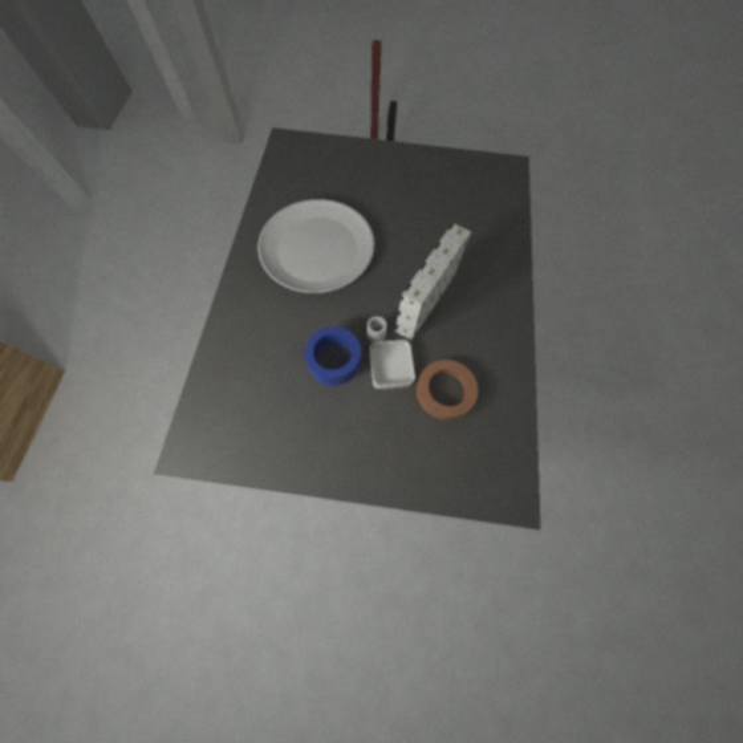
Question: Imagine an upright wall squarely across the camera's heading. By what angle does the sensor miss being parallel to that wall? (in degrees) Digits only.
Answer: 69

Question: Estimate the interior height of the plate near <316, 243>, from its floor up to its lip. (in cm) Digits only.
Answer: 1.7

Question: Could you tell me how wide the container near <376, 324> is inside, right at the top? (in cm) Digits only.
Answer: 3.0

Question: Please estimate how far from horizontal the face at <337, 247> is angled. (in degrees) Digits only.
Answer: 0

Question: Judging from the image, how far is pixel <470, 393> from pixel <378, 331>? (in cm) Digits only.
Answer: 22.6

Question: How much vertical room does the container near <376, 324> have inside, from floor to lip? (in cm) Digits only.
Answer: 4.2

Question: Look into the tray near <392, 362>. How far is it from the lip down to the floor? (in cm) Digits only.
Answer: 1.9

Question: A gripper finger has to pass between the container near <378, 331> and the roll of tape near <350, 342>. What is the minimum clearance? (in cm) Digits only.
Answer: 3.1

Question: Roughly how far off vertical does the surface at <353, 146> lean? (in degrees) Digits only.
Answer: 90

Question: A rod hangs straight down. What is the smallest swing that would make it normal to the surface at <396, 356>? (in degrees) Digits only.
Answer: 0

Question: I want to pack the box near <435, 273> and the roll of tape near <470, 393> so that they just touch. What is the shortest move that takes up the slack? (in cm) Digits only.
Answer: 7.1

